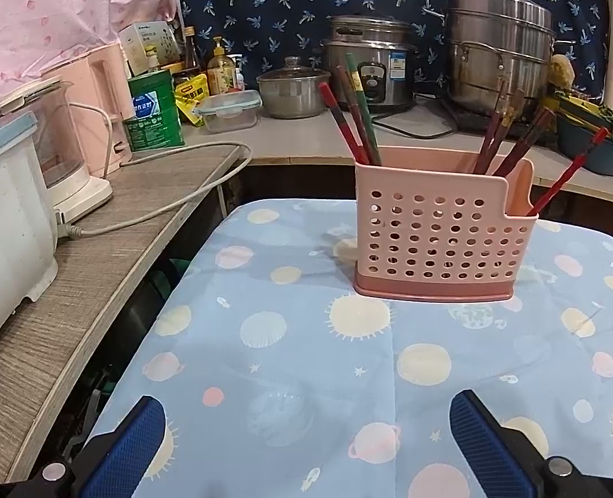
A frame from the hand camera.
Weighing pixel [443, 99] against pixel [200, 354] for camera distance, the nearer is pixel [200, 354].
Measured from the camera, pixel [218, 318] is 35 cm away.
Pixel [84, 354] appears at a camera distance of 25 cm.
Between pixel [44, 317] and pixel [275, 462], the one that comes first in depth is pixel [275, 462].
